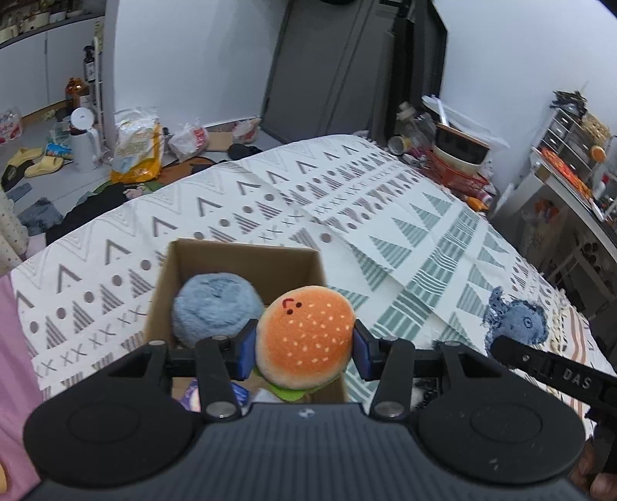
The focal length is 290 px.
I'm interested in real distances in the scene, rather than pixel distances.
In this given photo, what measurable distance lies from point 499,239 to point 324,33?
1.227 metres

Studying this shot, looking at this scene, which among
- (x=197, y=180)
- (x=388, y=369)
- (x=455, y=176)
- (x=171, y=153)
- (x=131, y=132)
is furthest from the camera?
(x=171, y=153)

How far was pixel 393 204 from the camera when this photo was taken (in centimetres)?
55.0

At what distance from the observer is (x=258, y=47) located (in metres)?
1.219

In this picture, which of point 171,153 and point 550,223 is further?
point 171,153

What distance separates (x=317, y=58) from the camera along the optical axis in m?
1.196

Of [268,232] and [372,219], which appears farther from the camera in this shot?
[372,219]

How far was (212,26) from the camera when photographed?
0.947 metres

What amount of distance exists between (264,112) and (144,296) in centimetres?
159.4

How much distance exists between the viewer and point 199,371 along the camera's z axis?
76mm

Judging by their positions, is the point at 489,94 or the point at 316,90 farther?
the point at 316,90

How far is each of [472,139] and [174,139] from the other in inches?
47.67

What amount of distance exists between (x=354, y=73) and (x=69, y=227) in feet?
4.351

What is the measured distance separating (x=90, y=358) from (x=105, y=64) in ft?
4.226

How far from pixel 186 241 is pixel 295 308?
0.183 meters

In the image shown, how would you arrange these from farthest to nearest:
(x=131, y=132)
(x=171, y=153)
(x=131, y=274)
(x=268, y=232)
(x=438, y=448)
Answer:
(x=171, y=153) > (x=131, y=132) > (x=268, y=232) > (x=131, y=274) > (x=438, y=448)

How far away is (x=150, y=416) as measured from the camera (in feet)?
0.169

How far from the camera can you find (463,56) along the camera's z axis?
768mm

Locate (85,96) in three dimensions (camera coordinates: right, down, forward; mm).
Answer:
(-1217, -884, 1042)

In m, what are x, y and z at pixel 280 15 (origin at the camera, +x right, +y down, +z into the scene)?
(-0.135, -1.296, 1.130)

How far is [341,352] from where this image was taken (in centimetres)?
11.8

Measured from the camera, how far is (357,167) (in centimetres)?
61.3

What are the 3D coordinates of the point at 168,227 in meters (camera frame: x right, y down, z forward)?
(-0.199, -0.042, 0.382)
